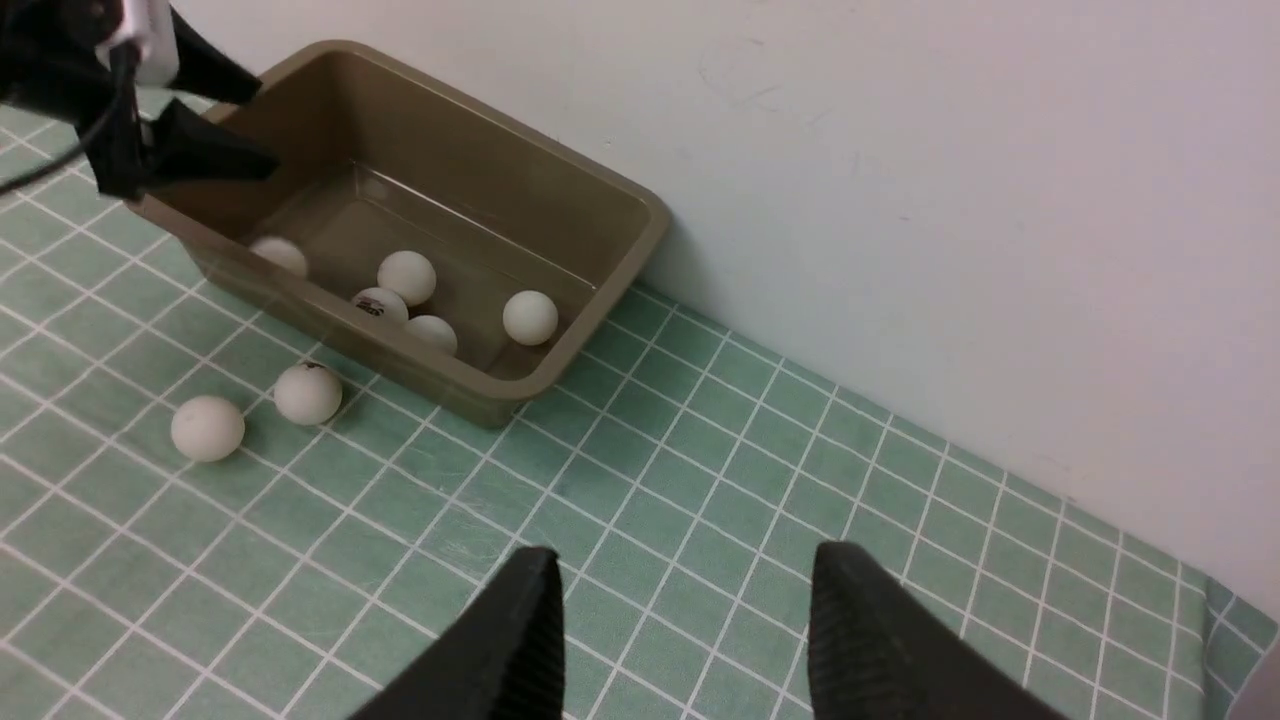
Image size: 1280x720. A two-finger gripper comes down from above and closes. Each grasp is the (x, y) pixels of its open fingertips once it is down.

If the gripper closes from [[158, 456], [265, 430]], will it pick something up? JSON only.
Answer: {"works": true}

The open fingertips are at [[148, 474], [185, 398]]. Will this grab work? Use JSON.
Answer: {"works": false, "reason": "slips"}

